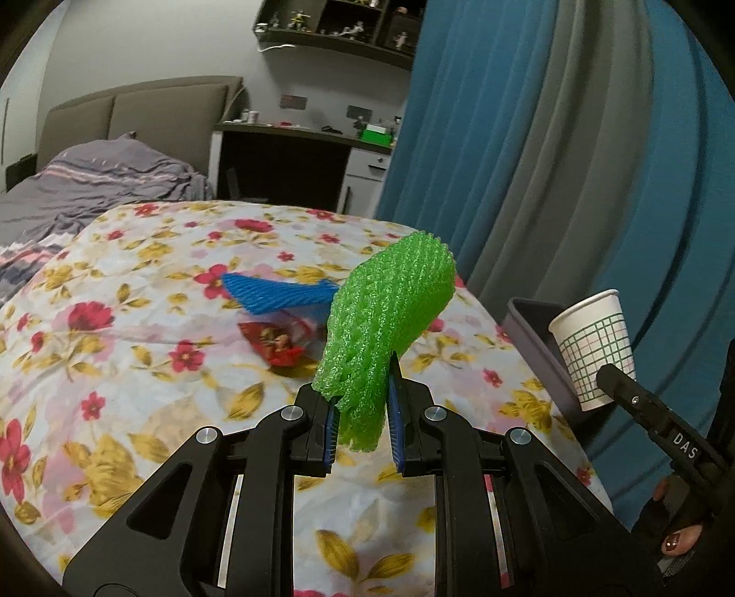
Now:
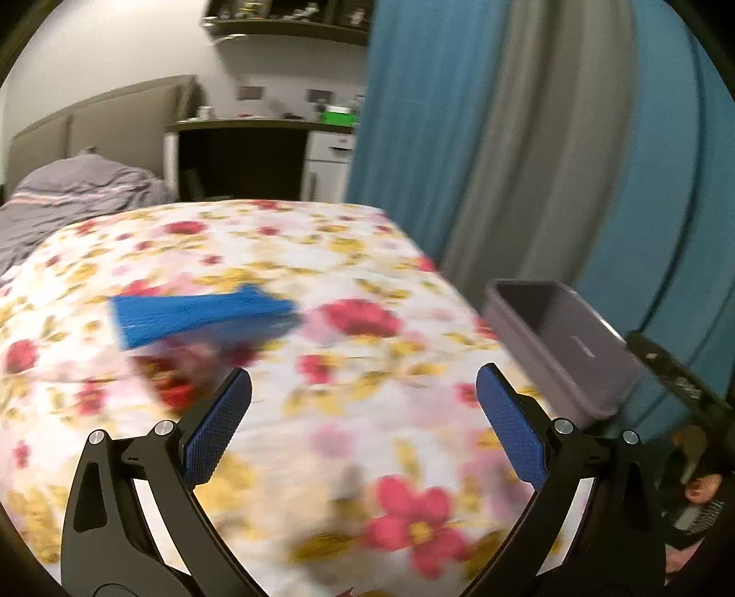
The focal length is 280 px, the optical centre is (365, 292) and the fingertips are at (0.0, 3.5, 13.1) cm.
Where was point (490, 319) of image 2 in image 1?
[506, 328]
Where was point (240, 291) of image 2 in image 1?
[323, 284]
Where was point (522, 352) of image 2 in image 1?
[533, 354]
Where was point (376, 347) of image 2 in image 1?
[425, 338]
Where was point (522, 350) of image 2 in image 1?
[532, 353]
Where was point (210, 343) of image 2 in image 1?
[312, 318]
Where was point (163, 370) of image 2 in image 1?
[279, 335]
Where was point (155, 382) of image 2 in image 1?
[267, 345]
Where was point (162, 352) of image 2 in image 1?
[279, 320]
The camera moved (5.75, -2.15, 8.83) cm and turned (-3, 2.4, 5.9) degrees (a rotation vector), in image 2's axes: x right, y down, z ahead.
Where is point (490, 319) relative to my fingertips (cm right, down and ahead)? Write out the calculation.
Same point in image 1: (506, 328)
Lens distortion: small
Without the rotation = (506, 328) rotated by (3, -2.4, -5.9) degrees = (493, 299)
Disparity in y = 299 - 319 = -20 px
Pixels from centre = 299 - 292 = 7 px
Depth = (focal length * move down - pixels from centre * move ahead) / disparity = (280 * (-2.15) - 7 * 8.83) / (-20) = (-602 - 61.81) / (-20) = -663.81 / (-20) = 33.2 cm
Right of the camera ~ 16.1 cm
Down from the camera ~ 3.4 cm
Offset = (right, down, depth) - fingertips = (16.1, 3.4, 33.2) - (0.0, 3.5, 13.1) = (16.1, -0.1, 20.1) cm
Between the fingers? no
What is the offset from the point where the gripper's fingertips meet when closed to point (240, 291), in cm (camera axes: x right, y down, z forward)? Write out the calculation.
Same point in image 1: (323, 284)
Lens distortion: too large to triangulate
Depth by eye ~ 26.6 cm
Right of the camera ~ -12.7 cm
Down from the camera ~ -0.1 cm
Offset = (right, down, depth) - fingertips = (-12.7, -0.1, 26.6) - (0.0, 3.5, 13.1) = (-12.7, -3.6, 13.5) cm
Between the fingers? no
